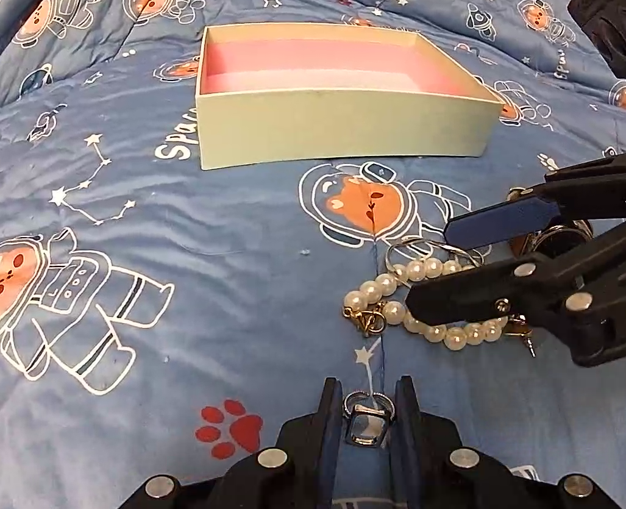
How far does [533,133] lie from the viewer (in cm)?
29.2

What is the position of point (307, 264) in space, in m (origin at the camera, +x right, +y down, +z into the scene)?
(-0.002, 0.004, 0.164)

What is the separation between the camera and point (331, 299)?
0.498 feet

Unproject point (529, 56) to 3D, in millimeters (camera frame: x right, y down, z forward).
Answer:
(329, -333, 467)

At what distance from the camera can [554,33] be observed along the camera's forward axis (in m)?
0.471

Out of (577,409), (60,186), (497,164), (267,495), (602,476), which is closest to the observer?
(267,495)

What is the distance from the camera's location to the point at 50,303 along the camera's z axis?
13.4 cm

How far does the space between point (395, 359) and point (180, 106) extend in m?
0.241

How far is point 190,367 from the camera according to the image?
12.2 centimetres

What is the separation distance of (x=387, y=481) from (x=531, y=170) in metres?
0.246

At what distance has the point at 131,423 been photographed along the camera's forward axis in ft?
0.343

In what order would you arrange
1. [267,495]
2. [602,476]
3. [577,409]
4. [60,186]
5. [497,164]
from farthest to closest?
[497,164] > [60,186] > [577,409] > [602,476] > [267,495]

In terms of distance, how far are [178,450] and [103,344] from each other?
52 mm

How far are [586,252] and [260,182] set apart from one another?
16.3 centimetres

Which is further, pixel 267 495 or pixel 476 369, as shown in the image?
pixel 476 369

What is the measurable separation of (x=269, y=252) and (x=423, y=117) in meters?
0.132

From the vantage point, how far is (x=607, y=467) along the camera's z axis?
97mm

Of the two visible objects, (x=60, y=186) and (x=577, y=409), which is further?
(x=60, y=186)

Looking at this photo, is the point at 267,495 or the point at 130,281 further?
the point at 130,281

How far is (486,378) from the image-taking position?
0.130 metres

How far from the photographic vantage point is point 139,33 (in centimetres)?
35.0

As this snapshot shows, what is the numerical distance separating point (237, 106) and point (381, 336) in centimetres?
13.7

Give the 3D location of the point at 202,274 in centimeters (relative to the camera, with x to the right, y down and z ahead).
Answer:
(-4.7, 0.7, 15.4)
